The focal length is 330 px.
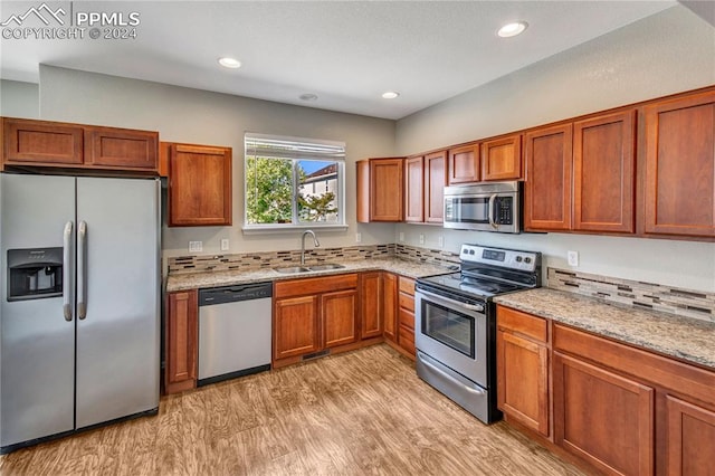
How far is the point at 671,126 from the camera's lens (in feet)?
5.89

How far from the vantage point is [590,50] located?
245 cm

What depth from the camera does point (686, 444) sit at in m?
1.54

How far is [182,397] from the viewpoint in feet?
9.46

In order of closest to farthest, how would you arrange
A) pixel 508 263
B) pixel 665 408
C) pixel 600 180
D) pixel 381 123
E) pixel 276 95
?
pixel 665 408
pixel 600 180
pixel 508 263
pixel 276 95
pixel 381 123

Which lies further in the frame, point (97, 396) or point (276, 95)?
point (276, 95)

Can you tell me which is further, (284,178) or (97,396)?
(284,178)

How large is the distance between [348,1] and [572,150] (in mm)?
1741

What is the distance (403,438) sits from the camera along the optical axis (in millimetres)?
2342

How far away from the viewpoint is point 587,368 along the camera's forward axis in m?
1.93

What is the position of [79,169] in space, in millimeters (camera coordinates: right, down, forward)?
(-2096, -519, 2523)

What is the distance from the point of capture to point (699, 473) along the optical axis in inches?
59.4

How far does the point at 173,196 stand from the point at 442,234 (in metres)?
2.83

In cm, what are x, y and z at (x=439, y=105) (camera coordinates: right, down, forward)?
(96, -155, 390)

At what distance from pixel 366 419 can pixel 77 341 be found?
7.08ft

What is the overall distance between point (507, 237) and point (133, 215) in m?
3.14

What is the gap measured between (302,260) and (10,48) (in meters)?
3.01

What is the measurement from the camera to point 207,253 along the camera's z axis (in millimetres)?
3529

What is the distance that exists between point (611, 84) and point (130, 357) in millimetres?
4018

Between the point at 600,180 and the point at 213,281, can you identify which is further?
the point at 213,281

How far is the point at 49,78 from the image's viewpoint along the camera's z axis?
2.87 m

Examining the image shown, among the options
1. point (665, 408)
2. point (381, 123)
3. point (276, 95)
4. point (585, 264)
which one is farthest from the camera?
point (381, 123)

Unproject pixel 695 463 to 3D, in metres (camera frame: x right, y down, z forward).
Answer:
(1.54, 1.02, 1.52)
